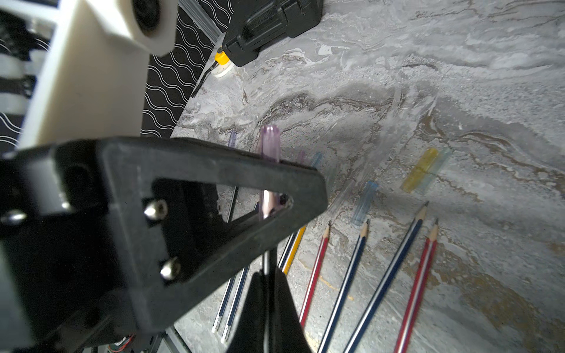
| true distance the spot at 487,130 to the held pencil at 267,260 | 23.2 centimetres |
| the held pencil at 267,260 distance from lens | 9.0 centimetres |
| the spot at 491,208–the spot at 332,183 distance | 13.6 centimetres |
| 3D dist the spot at 422,16 to the spot at 443,262 | 29.4 centimetres |
| estimated depth of the spot at 332,183 | 24.8 centimetres |
